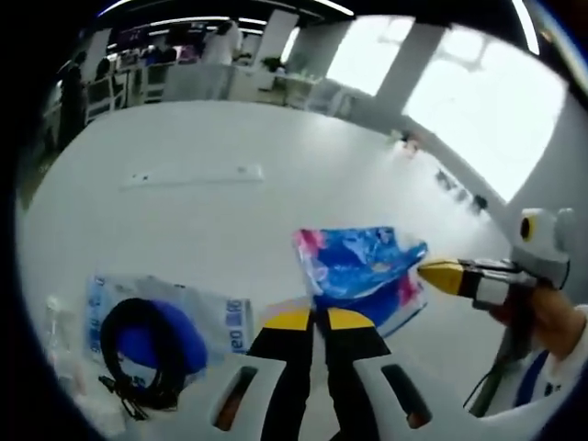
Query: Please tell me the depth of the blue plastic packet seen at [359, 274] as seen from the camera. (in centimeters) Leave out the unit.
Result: 14.6
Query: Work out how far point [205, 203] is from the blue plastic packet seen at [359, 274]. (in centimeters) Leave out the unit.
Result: 25.2
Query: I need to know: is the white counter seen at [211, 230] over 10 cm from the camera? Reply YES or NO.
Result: YES
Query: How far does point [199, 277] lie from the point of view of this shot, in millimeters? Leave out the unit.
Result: 198
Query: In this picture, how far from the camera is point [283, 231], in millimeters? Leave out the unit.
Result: 290
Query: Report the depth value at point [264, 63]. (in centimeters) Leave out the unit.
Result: 233.8
